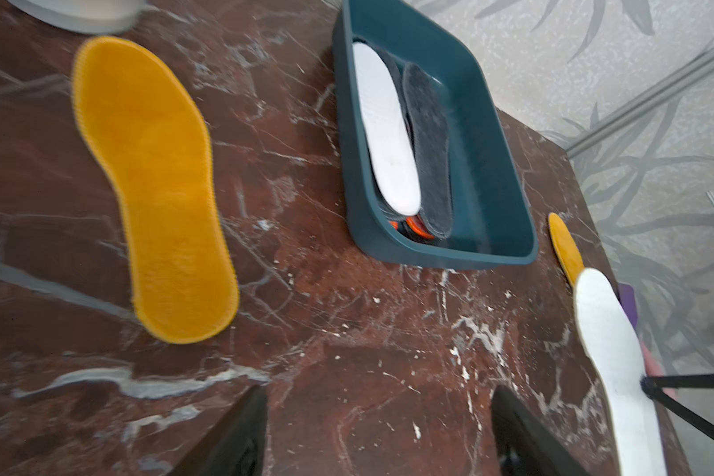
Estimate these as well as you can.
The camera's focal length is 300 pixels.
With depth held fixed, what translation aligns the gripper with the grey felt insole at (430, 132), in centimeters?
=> right 6.1cm; up 2.4cm
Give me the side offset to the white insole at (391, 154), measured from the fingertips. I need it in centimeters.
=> right 1.0cm
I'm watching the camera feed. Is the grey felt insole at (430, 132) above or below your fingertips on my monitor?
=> above
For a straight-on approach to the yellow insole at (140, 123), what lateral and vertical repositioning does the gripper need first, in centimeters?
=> left 18.6cm; up 5.6cm
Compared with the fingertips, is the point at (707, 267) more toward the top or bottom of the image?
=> top
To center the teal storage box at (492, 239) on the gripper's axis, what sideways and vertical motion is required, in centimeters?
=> right 15.0cm; down 10.3cm
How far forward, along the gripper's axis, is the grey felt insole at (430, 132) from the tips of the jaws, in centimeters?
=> ~33.2cm
